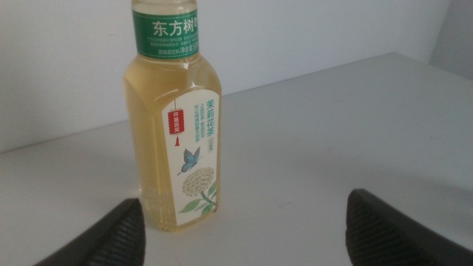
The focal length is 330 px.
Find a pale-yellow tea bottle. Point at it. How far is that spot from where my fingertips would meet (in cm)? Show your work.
Where the fingertips would meet: at (250, 215), depth ≈ 11.9 cm
Pale-yellow tea bottle: at (173, 89), depth ≈ 20.7 cm
Forward = object depth - fingertip depth = 20.7 - 11.9 = 8.8 cm
Right of the fingertips ≈ -4.5 cm
Down from the fingertips ≈ -5.7 cm
Distance = √(forward² + right² + down²) = √(8.8² + (-4.5)² + (-5.7)²) = 11.4 cm
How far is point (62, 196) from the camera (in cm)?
30.7
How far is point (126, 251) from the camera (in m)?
0.101
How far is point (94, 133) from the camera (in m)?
0.395
